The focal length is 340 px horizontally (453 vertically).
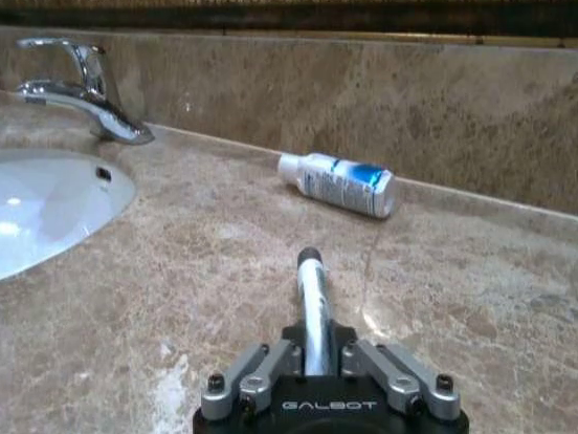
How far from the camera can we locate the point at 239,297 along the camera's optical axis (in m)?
0.273

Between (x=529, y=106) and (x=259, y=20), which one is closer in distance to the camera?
(x=529, y=106)

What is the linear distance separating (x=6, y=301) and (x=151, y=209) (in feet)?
0.488

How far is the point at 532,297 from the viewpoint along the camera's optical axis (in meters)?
0.257

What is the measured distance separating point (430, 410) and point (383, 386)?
0.019 m

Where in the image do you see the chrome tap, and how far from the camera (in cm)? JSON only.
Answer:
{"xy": [80, 94], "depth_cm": 54.7}

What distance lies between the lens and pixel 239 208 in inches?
15.42

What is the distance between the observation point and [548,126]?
0.334 metres

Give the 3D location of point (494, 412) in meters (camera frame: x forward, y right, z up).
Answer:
(0.187, 0.118, -0.084)

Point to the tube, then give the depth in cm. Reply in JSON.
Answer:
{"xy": [337, 181], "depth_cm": 36.4}

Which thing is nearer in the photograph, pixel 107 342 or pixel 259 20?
pixel 107 342

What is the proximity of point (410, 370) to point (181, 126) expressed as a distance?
22.24 inches

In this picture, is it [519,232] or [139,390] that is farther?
[519,232]

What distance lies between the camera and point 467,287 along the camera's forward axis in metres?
0.269

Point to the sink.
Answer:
(36, 210)

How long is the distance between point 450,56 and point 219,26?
33.2cm

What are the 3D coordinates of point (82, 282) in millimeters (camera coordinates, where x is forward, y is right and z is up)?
(296, -178, -42)

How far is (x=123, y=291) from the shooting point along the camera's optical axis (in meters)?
0.284

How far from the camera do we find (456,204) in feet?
1.229

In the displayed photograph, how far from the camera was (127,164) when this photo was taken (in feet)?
1.714
